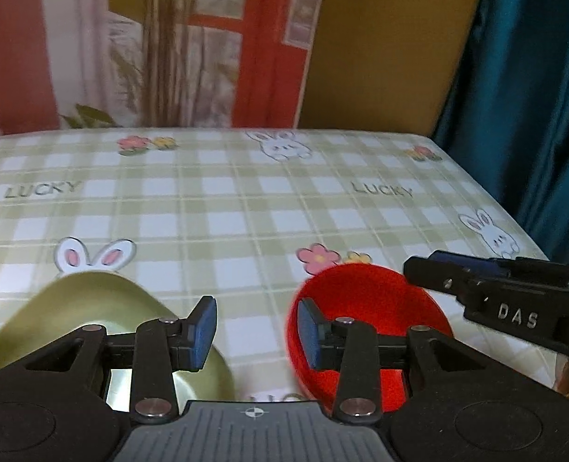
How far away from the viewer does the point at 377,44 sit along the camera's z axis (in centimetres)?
52.6

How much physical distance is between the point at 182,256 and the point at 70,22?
368 millimetres

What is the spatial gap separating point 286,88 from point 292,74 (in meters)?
0.03

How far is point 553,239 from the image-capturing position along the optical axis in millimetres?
469

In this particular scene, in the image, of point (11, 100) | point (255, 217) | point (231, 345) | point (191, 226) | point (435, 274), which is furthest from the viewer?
point (11, 100)

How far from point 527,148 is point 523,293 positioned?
0.55 meters

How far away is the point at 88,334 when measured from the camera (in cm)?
8.3

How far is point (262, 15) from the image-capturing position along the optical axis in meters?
0.43

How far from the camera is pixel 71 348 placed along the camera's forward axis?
0.08 metres

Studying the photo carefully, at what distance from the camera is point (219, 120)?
0.54 meters

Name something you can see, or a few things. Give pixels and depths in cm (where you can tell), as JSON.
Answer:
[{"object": "red bowl", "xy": [364, 308], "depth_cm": 25.5}, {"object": "green plate", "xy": [85, 317]}, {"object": "checked tablecloth", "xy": [243, 206], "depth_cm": 36.6}, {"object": "teal curtain", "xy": [550, 94]}, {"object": "printed backdrop", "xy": [122, 25], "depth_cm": 37.8}]

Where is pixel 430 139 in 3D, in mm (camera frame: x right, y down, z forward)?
(317, -193, 683)

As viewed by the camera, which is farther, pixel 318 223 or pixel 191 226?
pixel 318 223

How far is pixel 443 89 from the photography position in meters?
0.60

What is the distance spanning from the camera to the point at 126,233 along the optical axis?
0.990 ft

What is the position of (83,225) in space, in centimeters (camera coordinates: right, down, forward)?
(-19.3, -0.4, 29.6)

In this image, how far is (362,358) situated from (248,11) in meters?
0.48

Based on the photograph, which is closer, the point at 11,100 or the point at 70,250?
the point at 70,250
